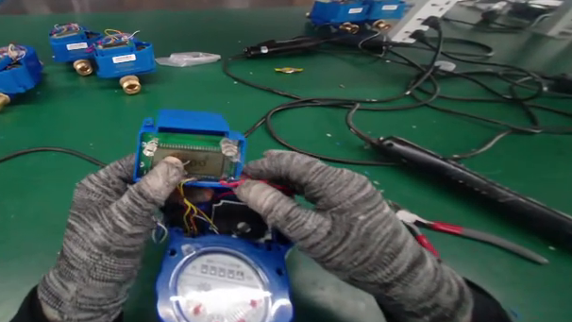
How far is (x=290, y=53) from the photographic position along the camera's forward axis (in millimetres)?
745

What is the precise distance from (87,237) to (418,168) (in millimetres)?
398

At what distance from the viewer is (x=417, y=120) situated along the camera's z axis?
0.598 m

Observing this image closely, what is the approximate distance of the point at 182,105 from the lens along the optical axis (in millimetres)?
516

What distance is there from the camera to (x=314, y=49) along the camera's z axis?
77.9cm

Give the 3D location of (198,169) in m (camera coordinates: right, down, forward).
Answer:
(-0.057, 0.011, 0.207)

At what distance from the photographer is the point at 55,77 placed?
50.6cm

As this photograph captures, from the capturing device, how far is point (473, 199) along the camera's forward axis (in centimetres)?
44.9

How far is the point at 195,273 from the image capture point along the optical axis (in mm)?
236

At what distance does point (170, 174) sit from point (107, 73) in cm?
41.0

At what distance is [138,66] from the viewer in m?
0.461

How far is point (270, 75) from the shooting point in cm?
63.7

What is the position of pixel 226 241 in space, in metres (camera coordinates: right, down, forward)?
(-0.046, 0.077, 0.247)

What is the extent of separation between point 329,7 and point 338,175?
852mm

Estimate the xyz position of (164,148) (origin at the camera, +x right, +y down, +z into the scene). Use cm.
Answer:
(-7.6, -0.6, 18.9)
